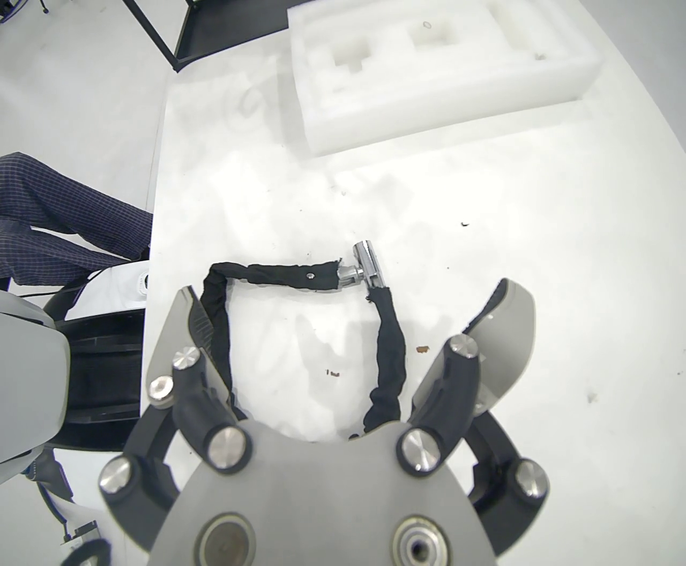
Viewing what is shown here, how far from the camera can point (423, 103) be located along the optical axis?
0.796 ft

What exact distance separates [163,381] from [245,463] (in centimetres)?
4.2

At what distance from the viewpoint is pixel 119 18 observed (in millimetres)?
1743

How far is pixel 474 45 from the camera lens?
241 mm

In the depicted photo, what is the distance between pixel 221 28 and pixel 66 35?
2.43 metres

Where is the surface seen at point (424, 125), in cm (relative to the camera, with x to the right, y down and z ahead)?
(10.4, -15.5, 26.5)

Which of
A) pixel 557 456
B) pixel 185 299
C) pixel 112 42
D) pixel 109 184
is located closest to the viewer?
pixel 185 299

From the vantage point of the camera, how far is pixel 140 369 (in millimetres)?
606

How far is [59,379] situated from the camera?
0.31 meters

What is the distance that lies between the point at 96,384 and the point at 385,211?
759 mm

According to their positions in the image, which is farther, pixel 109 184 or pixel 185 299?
pixel 109 184

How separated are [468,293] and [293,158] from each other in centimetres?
23.8

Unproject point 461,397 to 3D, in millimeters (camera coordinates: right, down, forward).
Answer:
(37, 34, 67)

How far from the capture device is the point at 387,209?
0.26 meters

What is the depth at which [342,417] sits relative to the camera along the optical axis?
21.9 centimetres

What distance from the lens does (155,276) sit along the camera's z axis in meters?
0.30

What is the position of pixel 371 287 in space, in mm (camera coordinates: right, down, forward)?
(38, 14, 228)

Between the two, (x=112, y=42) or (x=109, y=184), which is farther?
(x=112, y=42)

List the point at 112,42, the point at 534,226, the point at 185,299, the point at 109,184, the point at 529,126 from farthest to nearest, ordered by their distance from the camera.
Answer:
the point at 112,42 → the point at 109,184 → the point at 529,126 → the point at 534,226 → the point at 185,299

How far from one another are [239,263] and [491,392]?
258 millimetres

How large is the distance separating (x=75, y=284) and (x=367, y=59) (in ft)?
2.93

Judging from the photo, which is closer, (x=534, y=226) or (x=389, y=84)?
(x=534, y=226)

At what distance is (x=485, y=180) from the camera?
243mm
